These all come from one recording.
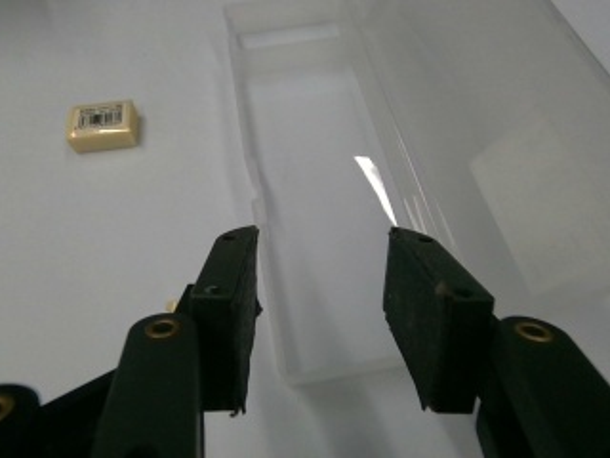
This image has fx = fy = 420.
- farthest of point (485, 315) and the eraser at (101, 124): the eraser at (101, 124)
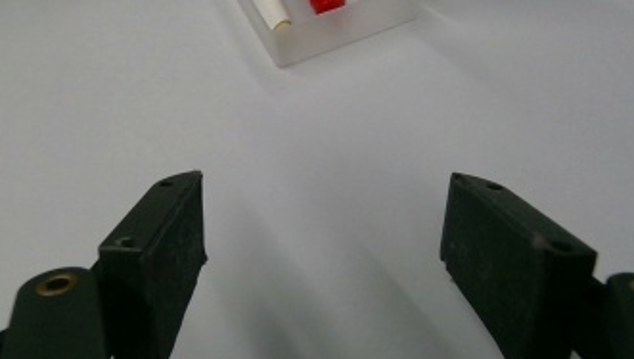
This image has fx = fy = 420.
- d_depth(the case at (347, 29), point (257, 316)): 56 mm
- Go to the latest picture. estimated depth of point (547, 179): 139 mm
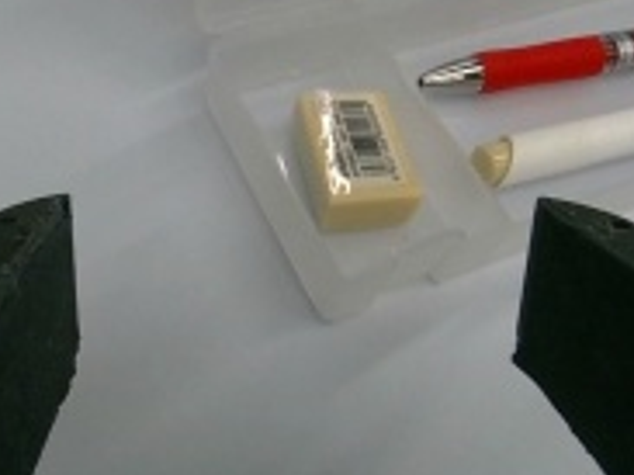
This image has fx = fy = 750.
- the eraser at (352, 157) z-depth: 175 mm
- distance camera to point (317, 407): 158 mm
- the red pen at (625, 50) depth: 219 mm
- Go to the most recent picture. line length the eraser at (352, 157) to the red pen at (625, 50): 96 mm
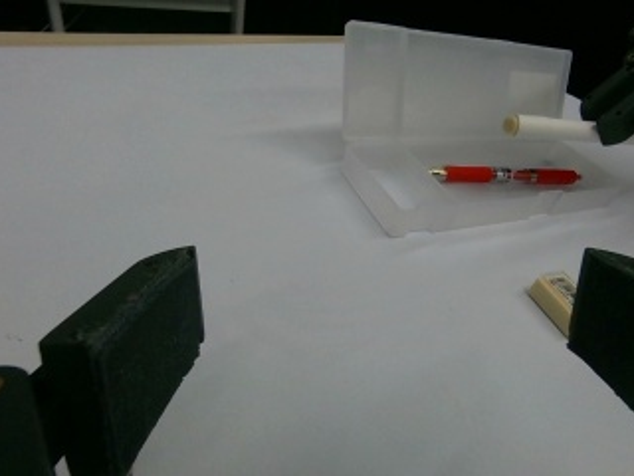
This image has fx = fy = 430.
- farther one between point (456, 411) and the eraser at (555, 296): the eraser at (555, 296)
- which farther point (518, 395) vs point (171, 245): point (171, 245)
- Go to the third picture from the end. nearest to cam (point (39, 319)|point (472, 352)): point (39, 319)
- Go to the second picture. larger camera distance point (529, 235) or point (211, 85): point (211, 85)
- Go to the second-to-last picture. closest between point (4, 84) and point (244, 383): point (244, 383)
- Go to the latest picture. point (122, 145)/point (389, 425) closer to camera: point (389, 425)
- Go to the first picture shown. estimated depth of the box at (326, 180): 200 mm
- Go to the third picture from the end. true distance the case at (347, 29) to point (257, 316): 121 mm
